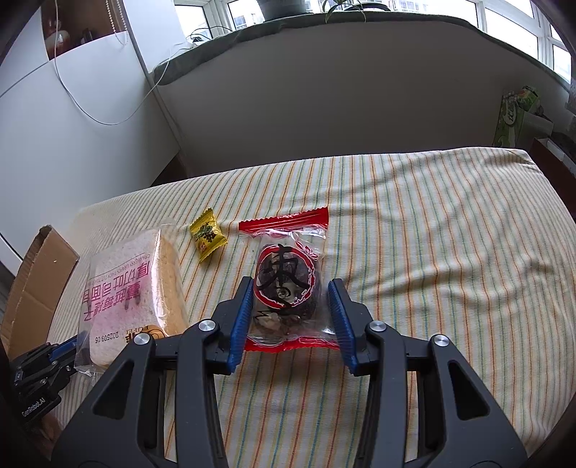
Which of the spot at <194, 303> and the spot at <162, 183> is the camera farther from? Reply in plain English.
Answer:
The farther one is the spot at <162, 183>.
How far does the camera sit from the spot at <197, 342>? No need to be exact. Reply in plain English.
Answer:
It's about 6 centimeters away.
Between the spot at <102, 280> and the spot at <305, 174>, which is nearer the lens? Reply in plain English.
Answer:
The spot at <102, 280>, by the look of it.
Camera distance of the spot at <383, 311>? No need to be exact. Reply in plain English.
Answer:
About 11 centimeters.
How much distance lies between the spot at <383, 311> and the spot at <102, 280>, point to point? No need to be exact. Reply in plain English.
Answer:
19 centimeters
What's the length of the vector from the spot at <194, 303> to the spot at <305, 174>? No need to be exact. Reply in plain English.
Answer:
My estimate is 14 centimeters.
distance from camera to the spot at <359, 240>? No need to be exact. Reply in plain English.
Answer:
Close to 14 centimeters.
